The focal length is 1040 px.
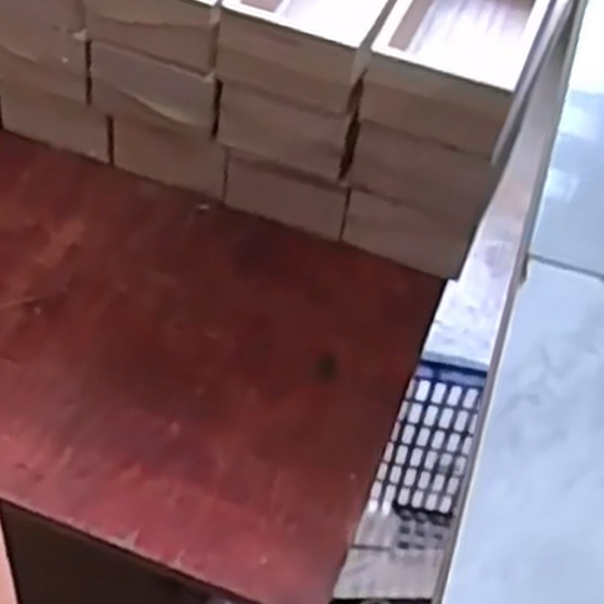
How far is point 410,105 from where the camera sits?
0.73 metres

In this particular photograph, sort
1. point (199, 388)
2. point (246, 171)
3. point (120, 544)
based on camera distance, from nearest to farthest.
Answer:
point (120, 544) → point (199, 388) → point (246, 171)

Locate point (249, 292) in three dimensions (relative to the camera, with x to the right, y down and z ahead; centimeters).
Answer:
(-4.1, -0.7, 80.0)

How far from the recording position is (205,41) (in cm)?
75.4

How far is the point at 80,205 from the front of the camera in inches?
33.98

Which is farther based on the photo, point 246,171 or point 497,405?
point 246,171

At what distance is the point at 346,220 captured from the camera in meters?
0.83

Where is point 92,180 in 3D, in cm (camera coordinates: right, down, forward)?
(-18.0, -10.4, 88.4)

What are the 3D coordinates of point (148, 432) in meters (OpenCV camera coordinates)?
(-0.105, 0.089, 0.702)

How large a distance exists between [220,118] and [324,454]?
272 millimetres

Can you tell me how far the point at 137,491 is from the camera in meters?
0.67

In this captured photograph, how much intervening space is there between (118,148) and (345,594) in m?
0.55

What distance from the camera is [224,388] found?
0.75 metres

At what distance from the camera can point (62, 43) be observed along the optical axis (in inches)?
31.14

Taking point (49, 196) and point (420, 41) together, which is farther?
point (49, 196)

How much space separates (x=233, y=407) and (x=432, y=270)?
20.2 centimetres

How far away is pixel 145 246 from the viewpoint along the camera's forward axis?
82.2 cm

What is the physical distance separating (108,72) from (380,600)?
631mm

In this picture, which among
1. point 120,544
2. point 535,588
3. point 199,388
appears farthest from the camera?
point 199,388

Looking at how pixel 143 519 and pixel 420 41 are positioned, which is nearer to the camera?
pixel 143 519

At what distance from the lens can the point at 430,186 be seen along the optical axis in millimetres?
777

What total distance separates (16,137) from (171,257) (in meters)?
0.20
